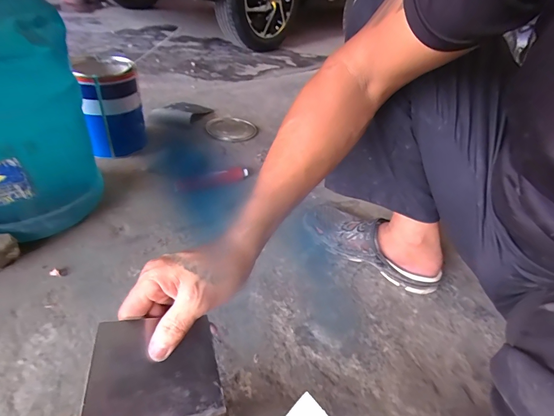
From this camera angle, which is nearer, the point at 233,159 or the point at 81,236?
the point at 81,236

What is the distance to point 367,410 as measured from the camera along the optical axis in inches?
16.80

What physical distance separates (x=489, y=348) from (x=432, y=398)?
0.14 meters

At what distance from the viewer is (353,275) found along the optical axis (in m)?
0.62

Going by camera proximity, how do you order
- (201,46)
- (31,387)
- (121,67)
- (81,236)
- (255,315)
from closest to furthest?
(31,387)
(255,315)
(81,236)
(121,67)
(201,46)

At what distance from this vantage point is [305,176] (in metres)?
0.35

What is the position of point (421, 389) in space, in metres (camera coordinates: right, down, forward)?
(0.200, 0.251, 0.455)

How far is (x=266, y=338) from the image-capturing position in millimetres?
496

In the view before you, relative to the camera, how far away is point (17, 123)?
0.48 meters

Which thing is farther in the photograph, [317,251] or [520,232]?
[317,251]

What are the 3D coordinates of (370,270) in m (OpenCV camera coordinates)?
(0.178, 0.119, 0.626)

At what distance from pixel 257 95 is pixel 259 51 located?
2.735ft

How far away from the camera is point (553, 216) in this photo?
261 millimetres

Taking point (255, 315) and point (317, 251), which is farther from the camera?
point (317, 251)

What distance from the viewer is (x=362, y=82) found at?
1.176 ft

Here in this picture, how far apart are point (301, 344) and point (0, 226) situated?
0.52 meters

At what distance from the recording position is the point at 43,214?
556 mm

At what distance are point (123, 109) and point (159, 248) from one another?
387 mm

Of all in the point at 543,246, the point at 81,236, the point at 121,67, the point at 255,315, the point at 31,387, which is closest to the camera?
the point at 543,246

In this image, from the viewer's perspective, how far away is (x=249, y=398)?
42.3 centimetres

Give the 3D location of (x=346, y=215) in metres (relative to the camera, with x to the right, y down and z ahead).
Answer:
(0.144, 0.016, 0.683)

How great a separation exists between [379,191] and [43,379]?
1.773 feet

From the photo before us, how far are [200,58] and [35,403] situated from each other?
170.9cm
